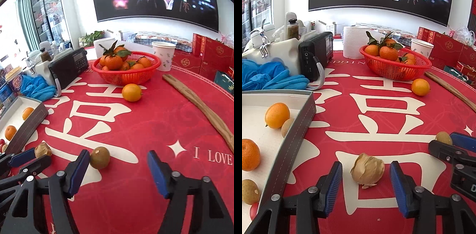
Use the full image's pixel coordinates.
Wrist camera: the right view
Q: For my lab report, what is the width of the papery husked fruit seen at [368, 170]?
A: My estimate is 0.03 m.
